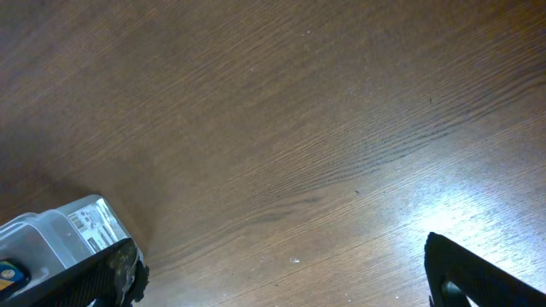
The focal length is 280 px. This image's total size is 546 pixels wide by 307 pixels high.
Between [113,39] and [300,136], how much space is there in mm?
242

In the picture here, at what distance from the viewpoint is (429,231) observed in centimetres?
32.4

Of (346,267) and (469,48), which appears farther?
(346,267)

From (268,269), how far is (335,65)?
0.856 ft

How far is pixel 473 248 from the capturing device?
1.058ft

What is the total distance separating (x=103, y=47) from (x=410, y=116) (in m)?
0.357

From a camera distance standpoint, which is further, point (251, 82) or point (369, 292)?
point (369, 292)

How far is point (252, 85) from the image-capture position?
311 millimetres

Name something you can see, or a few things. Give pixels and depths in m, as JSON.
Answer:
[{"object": "container", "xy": [69, 229], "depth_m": 0.287}]

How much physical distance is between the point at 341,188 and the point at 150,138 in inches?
9.31

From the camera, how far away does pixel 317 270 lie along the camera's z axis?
34.8cm

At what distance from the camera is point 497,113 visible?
11.45 inches

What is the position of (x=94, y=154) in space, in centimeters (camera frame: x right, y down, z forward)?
(-22.3, 0.3, 34.8)

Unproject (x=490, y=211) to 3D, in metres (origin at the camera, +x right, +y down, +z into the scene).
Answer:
(0.251, 0.068, 0.312)

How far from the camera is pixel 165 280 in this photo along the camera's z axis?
1.228ft

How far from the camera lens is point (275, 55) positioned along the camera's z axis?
0.990 ft

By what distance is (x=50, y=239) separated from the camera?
26.6cm

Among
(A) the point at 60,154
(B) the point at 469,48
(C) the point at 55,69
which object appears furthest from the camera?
(A) the point at 60,154
